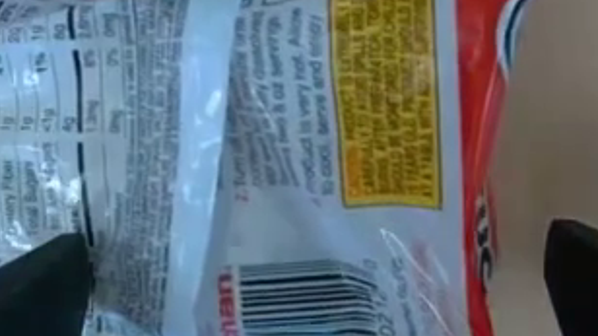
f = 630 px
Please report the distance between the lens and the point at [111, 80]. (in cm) 9.7 cm
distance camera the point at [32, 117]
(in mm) 100 mm
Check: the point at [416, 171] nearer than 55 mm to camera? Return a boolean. False
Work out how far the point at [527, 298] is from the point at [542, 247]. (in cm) 1.0 cm
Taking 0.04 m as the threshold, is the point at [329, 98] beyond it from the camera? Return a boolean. True
